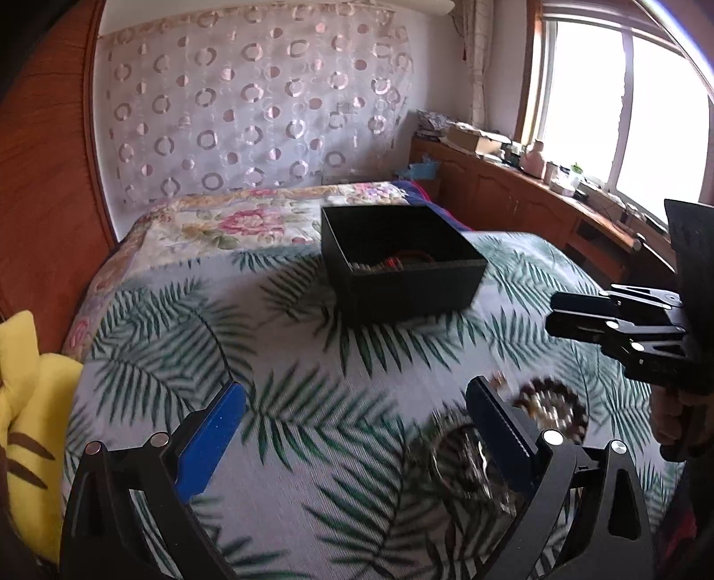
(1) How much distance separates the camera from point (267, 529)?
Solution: Somewhere near 0.106 m.
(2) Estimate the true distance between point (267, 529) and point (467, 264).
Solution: 0.237 m
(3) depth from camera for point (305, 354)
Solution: Depth: 0.204 m.
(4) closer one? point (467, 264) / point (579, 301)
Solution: Looks like point (579, 301).
